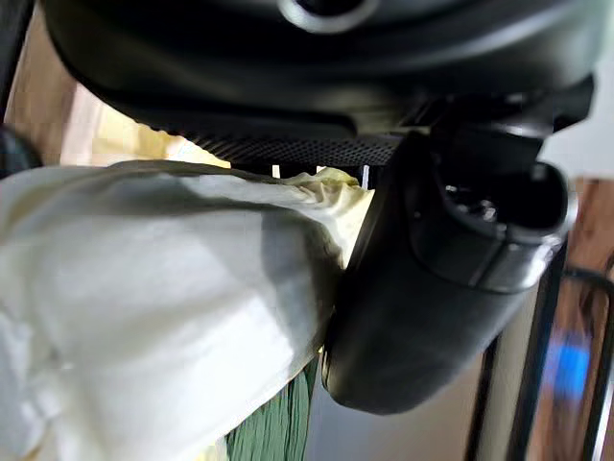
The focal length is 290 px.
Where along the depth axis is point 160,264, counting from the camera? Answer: 68 mm
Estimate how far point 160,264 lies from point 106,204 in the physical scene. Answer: 19 mm
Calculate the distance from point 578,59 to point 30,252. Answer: 104 mm
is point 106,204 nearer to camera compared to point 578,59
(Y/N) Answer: N
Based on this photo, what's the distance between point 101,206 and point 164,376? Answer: 42 mm
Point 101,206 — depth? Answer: 68 mm
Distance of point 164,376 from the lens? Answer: 65 mm
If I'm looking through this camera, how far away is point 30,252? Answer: 61 mm
